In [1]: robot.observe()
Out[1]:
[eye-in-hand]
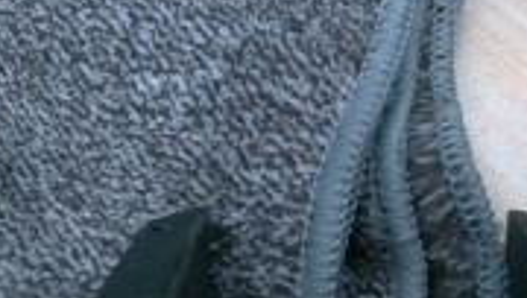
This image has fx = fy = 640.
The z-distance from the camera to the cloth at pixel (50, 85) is 4.8 in.
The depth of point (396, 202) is 3.9 in.
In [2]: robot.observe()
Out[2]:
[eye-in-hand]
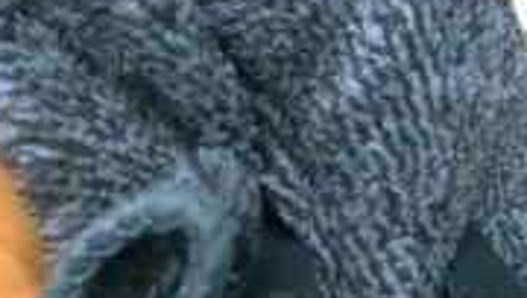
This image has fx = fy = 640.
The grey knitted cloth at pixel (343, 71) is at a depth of 3.3 in.
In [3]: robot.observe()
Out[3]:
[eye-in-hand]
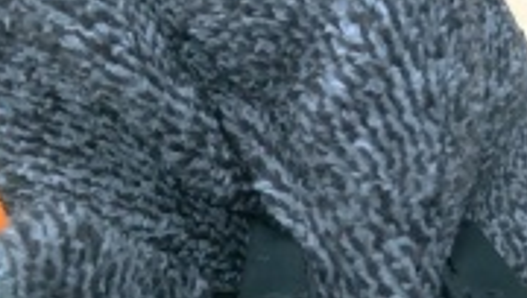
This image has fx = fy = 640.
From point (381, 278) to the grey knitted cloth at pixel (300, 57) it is 1.2 in.
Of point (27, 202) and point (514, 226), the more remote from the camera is point (514, 226).
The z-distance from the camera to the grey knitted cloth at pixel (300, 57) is 3.4 in.
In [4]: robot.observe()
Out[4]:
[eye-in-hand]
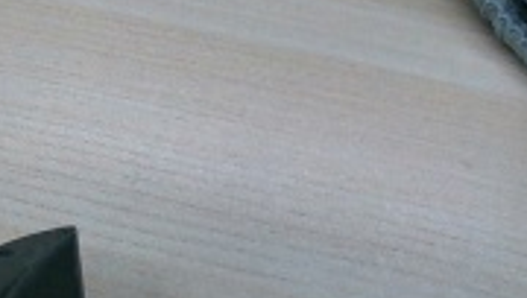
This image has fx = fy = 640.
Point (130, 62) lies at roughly 5.3 in from the camera.
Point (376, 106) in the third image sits 3.3 in from the camera.
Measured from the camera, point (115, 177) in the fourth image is 4.7 in away.
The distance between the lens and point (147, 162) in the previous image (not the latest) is 3.5 in.
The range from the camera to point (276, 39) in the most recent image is 5.3 in.
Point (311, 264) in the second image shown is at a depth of 3.3 in.
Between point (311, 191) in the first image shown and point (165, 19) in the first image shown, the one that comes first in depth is point (311, 191) in the first image shown.
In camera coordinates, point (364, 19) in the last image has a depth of 5.4 in.
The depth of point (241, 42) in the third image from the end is 3.4 in.
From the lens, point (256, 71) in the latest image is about 5.1 in away.
